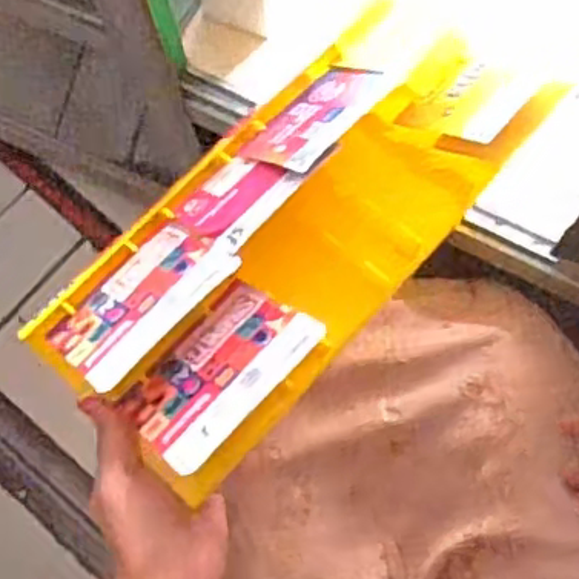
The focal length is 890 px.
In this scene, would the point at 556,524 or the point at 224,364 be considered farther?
the point at 556,524

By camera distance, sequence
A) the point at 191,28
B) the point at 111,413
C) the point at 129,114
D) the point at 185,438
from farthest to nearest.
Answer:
the point at 129,114, the point at 191,28, the point at 111,413, the point at 185,438

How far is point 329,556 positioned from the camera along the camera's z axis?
0.567 m

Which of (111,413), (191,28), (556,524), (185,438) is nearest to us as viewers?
(185,438)

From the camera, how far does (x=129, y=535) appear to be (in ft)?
1.543

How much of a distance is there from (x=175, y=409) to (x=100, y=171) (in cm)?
79.2

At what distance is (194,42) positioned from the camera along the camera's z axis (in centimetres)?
67.4

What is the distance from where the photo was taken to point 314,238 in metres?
0.525

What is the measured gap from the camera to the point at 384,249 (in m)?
0.532

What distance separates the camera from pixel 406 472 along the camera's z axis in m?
0.592

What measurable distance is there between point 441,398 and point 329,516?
10.7 cm

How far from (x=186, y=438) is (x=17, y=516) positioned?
2.605 ft

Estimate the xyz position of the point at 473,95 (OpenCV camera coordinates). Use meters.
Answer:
(0.114, -0.120, 0.538)

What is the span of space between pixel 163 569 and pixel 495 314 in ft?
0.998

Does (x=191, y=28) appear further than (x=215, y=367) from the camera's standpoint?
Yes

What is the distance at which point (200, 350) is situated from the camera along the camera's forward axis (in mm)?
496

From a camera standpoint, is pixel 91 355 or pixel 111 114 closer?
pixel 91 355

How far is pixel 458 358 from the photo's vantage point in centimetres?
61.0

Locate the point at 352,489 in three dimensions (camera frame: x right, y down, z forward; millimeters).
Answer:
(41, 129, 587)

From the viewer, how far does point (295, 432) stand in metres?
0.574

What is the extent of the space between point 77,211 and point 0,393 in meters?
0.265

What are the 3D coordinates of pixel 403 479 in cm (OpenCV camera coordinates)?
(7.5, 12.5, 59.2)
